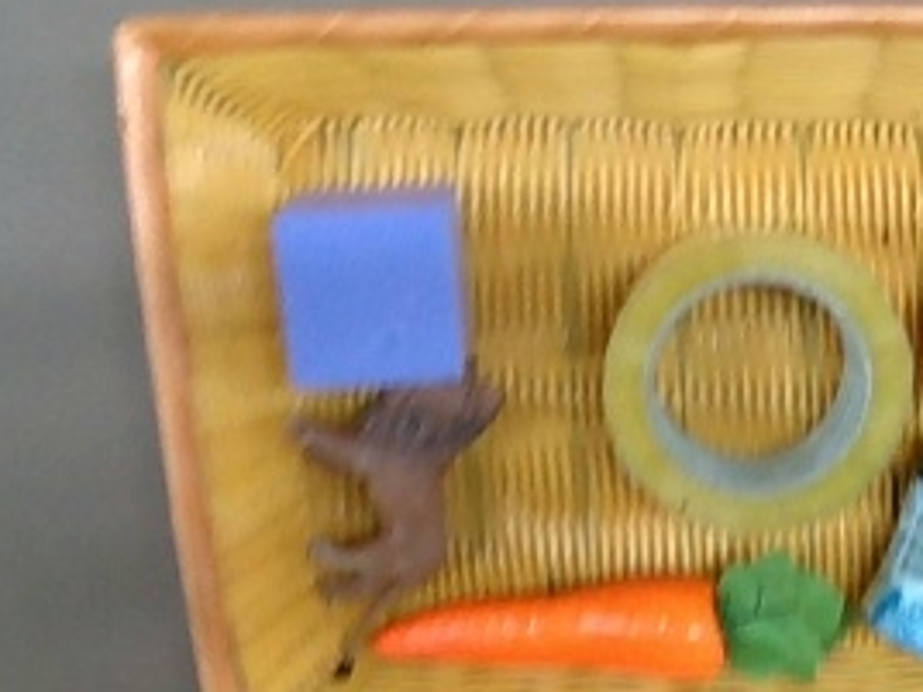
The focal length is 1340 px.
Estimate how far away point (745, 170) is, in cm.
50.6
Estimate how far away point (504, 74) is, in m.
0.459
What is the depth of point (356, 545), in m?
0.523
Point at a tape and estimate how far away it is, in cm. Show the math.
Location: (800, 483)
Edge pixels: (604, 382), (914, 382)
Apparent span = 914 - 604 = 310 px
Physical span ~ 11.1 cm
Distance = focal length * physical span / apparent span = 1340 * 11.1 / 310 = 48.0 cm
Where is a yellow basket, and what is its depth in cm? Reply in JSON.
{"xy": [869, 129], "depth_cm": 50.0}
